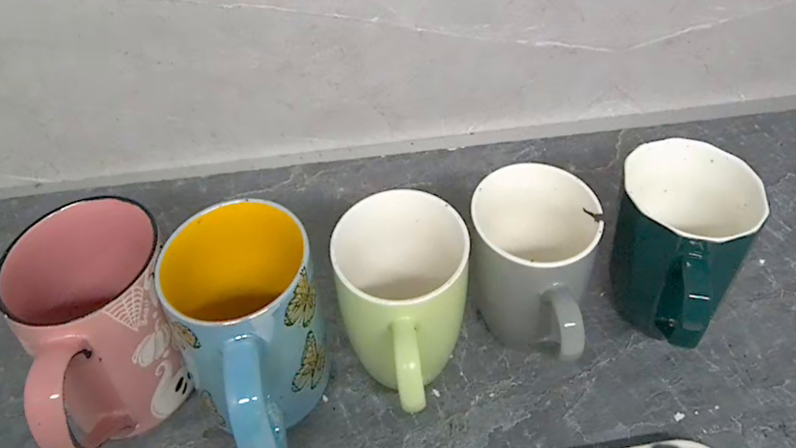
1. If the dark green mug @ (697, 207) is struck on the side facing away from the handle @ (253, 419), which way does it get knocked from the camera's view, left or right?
left
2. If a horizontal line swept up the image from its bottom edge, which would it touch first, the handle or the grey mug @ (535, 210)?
the handle
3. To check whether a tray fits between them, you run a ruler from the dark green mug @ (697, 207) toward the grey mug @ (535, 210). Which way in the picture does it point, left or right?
left
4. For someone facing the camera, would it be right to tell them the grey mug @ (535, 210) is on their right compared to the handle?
no
